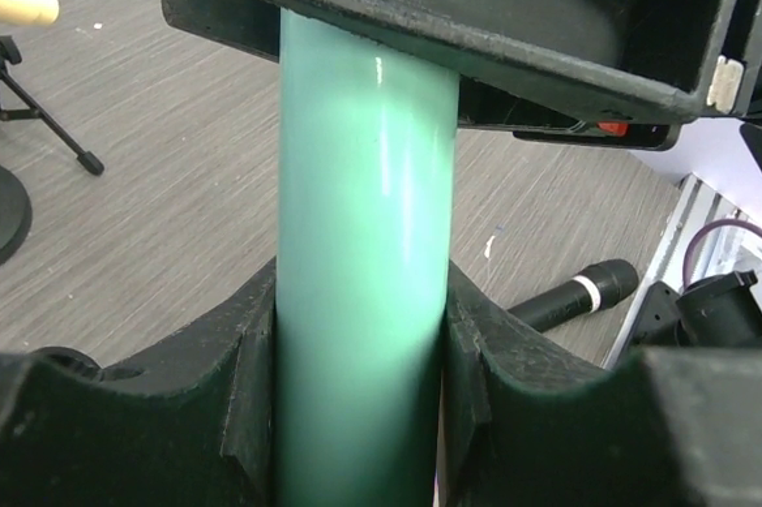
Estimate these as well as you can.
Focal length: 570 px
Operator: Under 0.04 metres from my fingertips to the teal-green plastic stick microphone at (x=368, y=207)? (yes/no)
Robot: no
